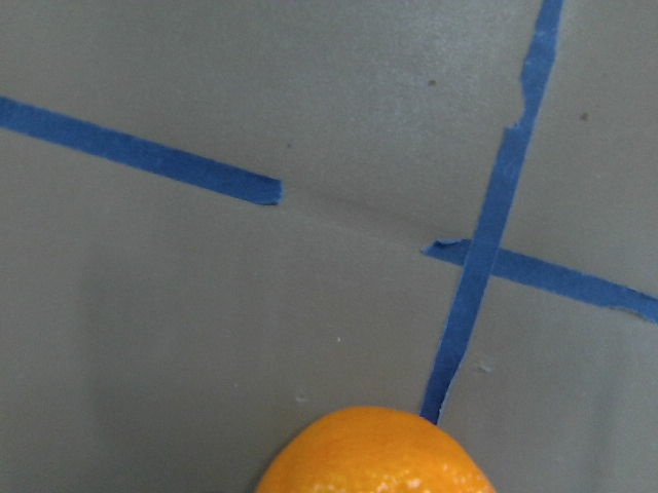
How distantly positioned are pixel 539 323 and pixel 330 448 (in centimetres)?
8.5

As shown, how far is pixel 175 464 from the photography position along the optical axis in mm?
161

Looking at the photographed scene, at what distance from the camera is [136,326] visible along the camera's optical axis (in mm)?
159

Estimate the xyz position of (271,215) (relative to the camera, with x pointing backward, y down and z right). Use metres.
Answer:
(-0.161, -0.010, -0.020)

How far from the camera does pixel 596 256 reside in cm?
16.7

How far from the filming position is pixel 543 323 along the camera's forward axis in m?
0.167

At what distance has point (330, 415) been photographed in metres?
0.157

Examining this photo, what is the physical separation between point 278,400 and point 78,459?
70 mm

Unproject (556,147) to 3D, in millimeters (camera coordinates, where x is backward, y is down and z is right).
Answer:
(-166, -34, 79)

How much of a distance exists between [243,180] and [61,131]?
0.202 feet

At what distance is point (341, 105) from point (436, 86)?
3.3 cm

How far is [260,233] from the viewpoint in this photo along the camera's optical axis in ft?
0.528

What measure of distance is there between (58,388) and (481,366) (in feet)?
0.473

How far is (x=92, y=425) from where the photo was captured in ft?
0.522

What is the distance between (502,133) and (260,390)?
0.122 metres

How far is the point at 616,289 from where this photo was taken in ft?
0.551

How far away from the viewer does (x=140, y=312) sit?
159mm

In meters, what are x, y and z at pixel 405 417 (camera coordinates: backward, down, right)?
(-0.148, 0.054, 0.023)
